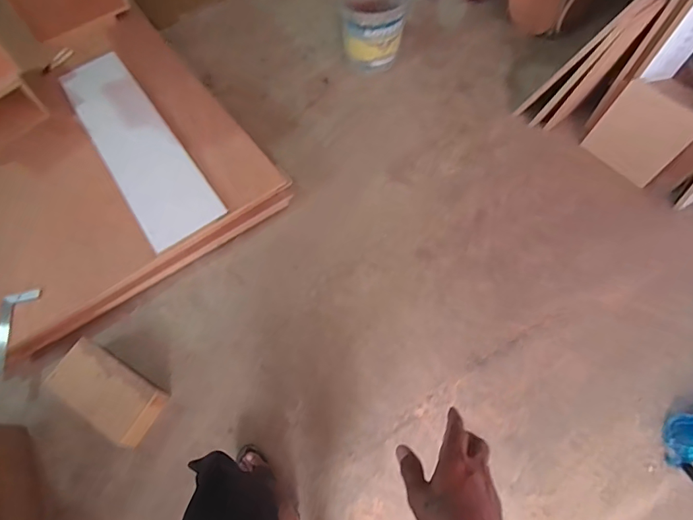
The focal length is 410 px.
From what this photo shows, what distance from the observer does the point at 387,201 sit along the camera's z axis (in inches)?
67.00

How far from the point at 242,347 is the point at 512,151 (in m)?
1.409

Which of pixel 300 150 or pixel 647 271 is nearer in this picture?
pixel 647 271

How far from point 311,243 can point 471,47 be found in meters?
1.396

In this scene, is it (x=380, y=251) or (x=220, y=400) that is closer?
(x=220, y=400)

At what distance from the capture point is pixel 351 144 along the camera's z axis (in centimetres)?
188.6

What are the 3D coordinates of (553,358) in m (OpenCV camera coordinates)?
(0.670, 0.322, 1.416)

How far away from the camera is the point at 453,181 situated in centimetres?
175.9

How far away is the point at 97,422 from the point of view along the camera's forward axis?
1259 millimetres

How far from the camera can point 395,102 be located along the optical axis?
1.998 m

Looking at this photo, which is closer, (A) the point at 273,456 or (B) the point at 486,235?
(A) the point at 273,456

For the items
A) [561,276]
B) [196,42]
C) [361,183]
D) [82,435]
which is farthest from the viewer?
[196,42]

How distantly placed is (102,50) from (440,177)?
1849 mm

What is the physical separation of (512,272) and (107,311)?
149.6 cm

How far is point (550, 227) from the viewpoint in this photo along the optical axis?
5.478 feet

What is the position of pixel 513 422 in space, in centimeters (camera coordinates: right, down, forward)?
(51.8, 51.0, 135.0)

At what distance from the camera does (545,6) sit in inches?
81.81

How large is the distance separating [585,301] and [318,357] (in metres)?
0.932

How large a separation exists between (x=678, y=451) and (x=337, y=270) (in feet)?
3.995

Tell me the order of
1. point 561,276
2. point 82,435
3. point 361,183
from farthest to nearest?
point 361,183 → point 561,276 → point 82,435

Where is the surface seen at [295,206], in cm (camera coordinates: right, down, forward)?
(-21.9, -22.2, 171.0)

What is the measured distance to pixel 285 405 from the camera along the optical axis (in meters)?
1.343

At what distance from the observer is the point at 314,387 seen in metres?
1.373
